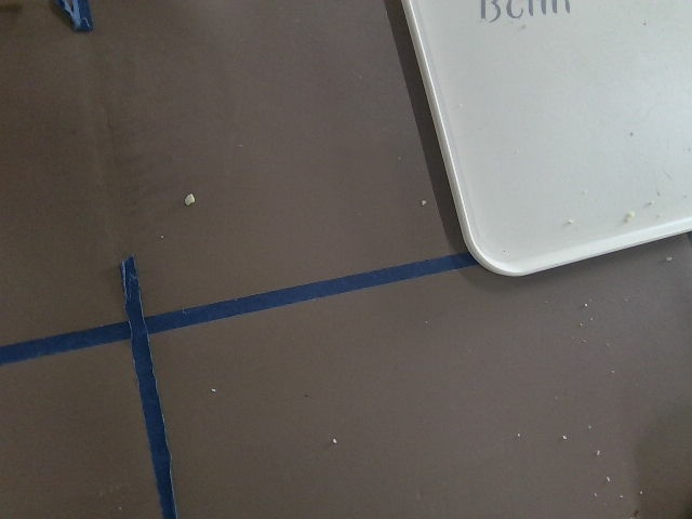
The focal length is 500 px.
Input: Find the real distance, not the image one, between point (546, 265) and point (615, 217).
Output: A string stretched from point (546, 265) to point (615, 217) would measure 2.9in.
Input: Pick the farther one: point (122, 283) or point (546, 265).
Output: Comparing how far point (122, 283) and point (546, 265) are from the camera, the farther is point (546, 265).
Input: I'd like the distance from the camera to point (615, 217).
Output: Judging by eye, point (615, 217) is 14.3in from the camera.
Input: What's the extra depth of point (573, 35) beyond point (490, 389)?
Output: Compared with point (490, 389), point (573, 35) is farther from the lens by 1.9in.
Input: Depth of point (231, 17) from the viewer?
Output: Looking through the camera, point (231, 17) is about 12.3in away.
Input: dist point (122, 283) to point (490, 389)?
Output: The direct distance between point (122, 283) and point (490, 389) works out to 9.2in.
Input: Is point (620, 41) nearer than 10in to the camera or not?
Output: No
